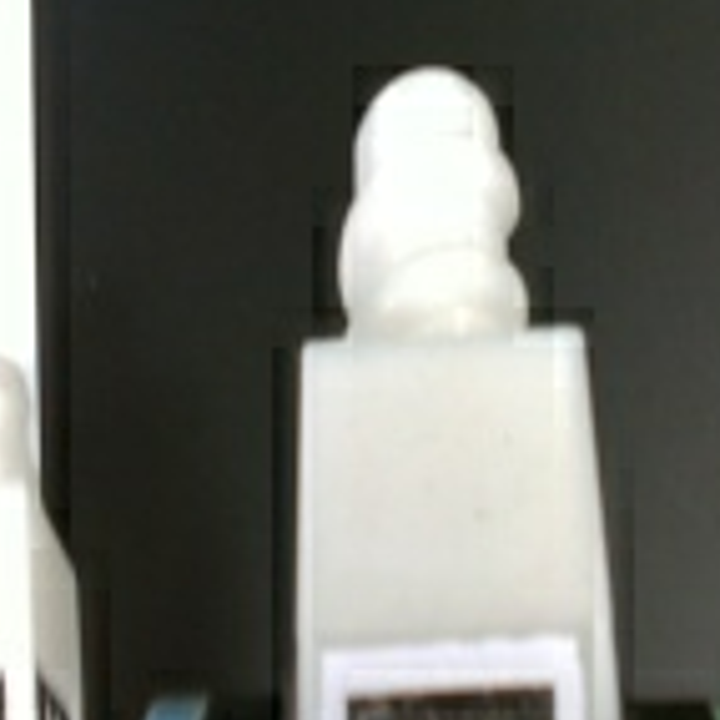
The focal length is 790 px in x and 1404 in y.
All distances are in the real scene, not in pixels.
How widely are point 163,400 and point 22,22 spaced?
0.084 meters

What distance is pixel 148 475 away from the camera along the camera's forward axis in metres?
0.195

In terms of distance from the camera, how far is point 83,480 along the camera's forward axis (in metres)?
0.194

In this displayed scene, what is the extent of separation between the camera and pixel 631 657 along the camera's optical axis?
177mm

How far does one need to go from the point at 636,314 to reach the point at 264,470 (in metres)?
0.098

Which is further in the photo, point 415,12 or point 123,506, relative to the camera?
point 415,12

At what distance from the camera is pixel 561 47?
0.227 m

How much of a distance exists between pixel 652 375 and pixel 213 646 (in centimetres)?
11.3

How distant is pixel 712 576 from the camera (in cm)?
18.2

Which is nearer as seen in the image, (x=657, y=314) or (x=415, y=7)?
(x=657, y=314)

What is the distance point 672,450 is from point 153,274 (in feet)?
0.439

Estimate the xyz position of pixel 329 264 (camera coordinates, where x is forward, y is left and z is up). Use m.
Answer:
(0.209, 0.008, 0.014)

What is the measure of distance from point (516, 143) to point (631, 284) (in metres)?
0.038

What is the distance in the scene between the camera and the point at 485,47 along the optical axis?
0.748 ft

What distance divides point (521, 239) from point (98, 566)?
0.377 feet

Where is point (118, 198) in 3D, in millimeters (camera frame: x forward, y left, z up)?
(217, 65, 24)

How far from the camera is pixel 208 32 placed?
0.764 ft

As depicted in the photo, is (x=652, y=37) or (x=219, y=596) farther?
(x=652, y=37)

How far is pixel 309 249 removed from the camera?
211 mm

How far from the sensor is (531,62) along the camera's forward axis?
0.742 ft

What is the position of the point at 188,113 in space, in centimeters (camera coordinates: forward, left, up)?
(22.5, 4.8, 3.9)
